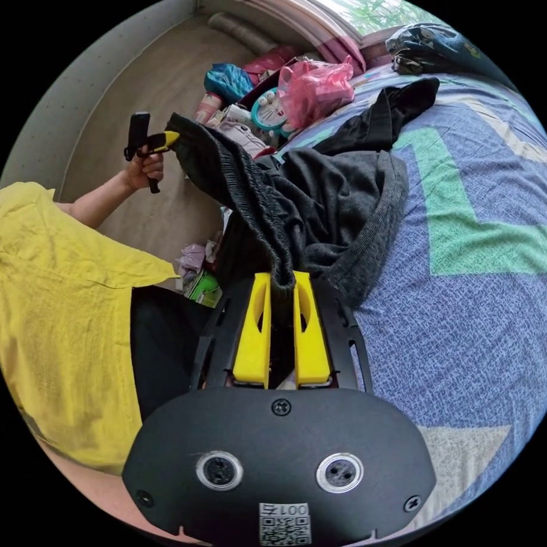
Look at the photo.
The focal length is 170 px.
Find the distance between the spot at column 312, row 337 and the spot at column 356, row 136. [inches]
22.9
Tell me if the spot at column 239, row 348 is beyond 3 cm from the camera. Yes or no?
yes
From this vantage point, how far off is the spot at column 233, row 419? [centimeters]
4.0
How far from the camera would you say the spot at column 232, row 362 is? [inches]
2.5
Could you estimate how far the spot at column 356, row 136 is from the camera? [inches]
14.7
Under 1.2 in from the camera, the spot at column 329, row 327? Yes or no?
no
